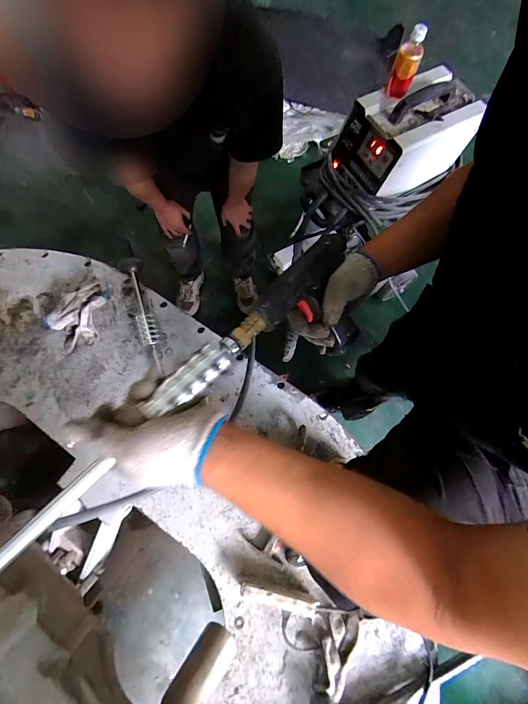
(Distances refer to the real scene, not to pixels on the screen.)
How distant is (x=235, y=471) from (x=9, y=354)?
0.957m

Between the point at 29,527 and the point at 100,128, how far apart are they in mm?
747

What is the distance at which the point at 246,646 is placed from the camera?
28.91 inches

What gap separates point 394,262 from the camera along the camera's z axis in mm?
477

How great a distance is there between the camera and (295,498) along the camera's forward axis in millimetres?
283

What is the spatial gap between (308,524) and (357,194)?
915 millimetres

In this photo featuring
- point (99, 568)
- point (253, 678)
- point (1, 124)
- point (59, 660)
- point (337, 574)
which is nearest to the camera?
point (337, 574)

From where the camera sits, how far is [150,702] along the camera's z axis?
1.108 metres

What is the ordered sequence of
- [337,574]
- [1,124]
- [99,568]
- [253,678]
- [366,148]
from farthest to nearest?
1. [1,124]
2. [99,568]
3. [366,148]
4. [253,678]
5. [337,574]

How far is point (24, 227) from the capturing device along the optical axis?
70.16 inches

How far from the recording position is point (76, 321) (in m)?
0.914

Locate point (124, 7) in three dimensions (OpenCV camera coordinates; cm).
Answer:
(-18.2, -44.8, 41.3)

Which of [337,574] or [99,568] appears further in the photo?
[99,568]

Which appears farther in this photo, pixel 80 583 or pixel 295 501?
pixel 80 583

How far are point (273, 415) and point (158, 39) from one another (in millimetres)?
799

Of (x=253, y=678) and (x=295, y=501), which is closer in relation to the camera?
(x=295, y=501)

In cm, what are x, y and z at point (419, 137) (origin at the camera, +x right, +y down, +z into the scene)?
(38.7, -53.4, 79.0)

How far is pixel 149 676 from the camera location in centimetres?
114.9

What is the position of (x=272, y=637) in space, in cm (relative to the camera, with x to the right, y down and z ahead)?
(1.9, 66.9, 74.4)

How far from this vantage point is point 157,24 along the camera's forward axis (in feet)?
1.515

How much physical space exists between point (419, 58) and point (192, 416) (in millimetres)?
962

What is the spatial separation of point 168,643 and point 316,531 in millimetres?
1365

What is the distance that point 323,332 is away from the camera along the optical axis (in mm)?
448
